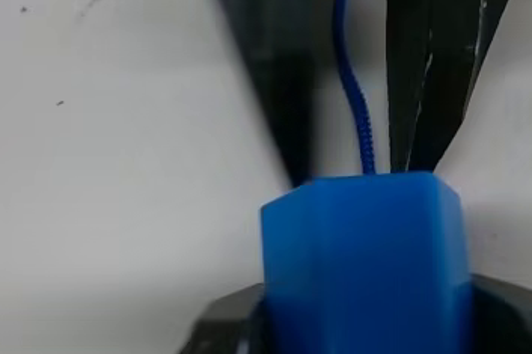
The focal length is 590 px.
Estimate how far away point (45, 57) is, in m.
0.110
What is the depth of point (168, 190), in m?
0.104
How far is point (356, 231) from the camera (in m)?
0.081
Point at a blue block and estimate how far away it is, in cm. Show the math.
Pixel: (363, 253)
Edge pixels: (265, 292), (469, 279)
Size in pixels = √((469 - 265)² + (292 - 279)²) = 204 px
Real size ≈ 3.0 cm
Distance = focal length · real size / size in pixels = 590 · 3.0 / 204 = 8.7 cm
